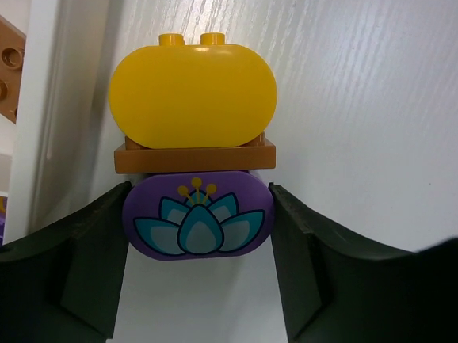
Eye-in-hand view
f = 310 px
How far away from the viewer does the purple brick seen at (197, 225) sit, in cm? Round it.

roughly 13 centimeters

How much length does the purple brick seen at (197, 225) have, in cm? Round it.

roughly 6 centimeters

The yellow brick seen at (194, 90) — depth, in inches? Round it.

roughly 5 inches

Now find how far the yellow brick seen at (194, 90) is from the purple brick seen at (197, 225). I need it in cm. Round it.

roughly 5 centimeters

